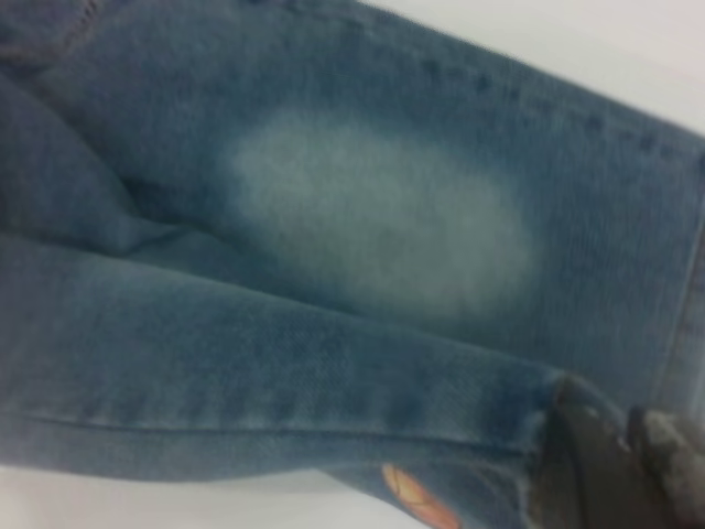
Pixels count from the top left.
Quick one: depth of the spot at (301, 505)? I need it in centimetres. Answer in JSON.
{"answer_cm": 31.7}
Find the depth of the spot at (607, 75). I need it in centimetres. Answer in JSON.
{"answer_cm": 38.5}
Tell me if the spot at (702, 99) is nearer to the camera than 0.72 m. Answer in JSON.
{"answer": true}
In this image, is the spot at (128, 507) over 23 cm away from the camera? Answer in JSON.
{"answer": true}
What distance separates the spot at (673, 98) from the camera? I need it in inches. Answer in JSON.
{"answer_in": 14.9}
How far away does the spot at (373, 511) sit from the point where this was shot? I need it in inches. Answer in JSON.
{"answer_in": 12.4}
